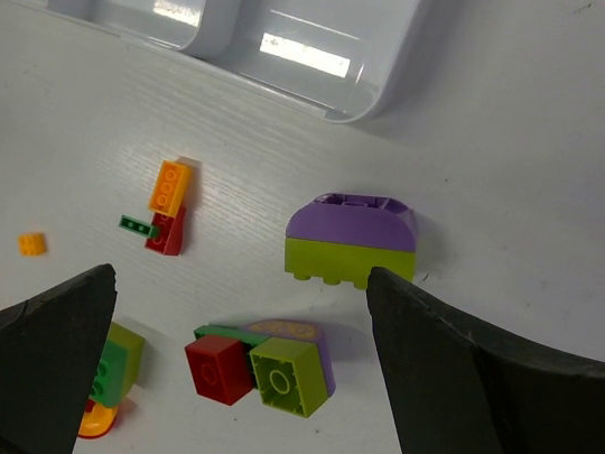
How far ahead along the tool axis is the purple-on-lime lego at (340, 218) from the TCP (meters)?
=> 0.057m
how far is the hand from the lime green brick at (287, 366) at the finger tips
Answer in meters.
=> 0.099m
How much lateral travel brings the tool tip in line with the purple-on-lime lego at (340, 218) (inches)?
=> 1.8in right
